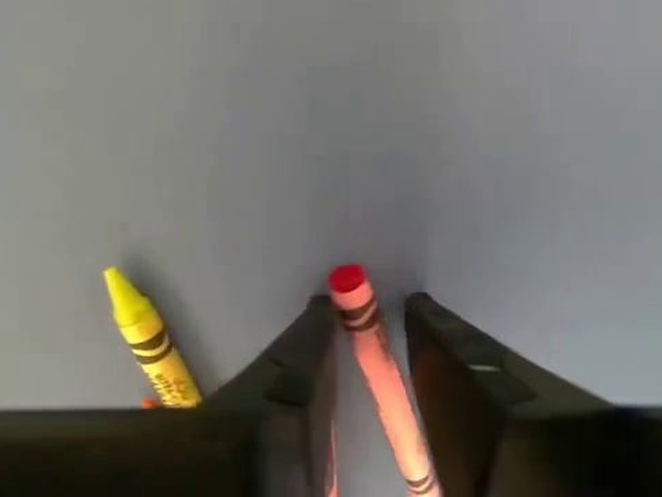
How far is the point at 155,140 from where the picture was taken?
7.9 centimetres

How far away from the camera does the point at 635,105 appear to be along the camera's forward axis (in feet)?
0.263

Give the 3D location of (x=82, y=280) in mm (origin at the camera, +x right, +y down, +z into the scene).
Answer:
(-52, 7, 92)

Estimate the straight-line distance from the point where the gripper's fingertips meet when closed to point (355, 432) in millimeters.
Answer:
28

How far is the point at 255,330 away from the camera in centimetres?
9.9

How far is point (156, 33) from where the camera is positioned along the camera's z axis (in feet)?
0.236

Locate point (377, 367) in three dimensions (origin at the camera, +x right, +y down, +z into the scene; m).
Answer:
(0.010, 0.027, 0.101)

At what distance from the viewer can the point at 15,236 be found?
0.088 metres

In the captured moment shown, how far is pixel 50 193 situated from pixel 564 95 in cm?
9.7

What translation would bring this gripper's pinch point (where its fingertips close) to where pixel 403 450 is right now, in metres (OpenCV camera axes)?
(0.009, 0.033, 0.003)

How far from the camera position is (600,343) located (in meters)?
0.097

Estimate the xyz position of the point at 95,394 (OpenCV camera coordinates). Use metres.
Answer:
(-0.056, 0.035, 0.105)

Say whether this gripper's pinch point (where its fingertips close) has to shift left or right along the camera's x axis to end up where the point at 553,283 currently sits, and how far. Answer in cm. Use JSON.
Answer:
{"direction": "right", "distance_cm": 3.8}

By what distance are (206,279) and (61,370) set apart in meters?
0.044

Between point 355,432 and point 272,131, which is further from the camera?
point 355,432

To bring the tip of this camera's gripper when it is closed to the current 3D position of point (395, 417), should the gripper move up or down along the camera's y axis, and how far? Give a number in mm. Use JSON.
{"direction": "down", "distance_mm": 23}

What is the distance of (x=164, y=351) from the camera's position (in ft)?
0.321

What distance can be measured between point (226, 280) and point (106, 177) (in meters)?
0.030

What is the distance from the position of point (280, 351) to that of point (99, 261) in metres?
0.044

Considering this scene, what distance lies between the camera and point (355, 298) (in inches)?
3.66

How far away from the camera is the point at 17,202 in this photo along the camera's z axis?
3.34 inches

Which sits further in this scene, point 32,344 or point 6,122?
point 32,344

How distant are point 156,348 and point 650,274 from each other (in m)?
0.107

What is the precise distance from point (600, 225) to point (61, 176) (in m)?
0.105

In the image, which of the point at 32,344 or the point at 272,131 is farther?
the point at 32,344
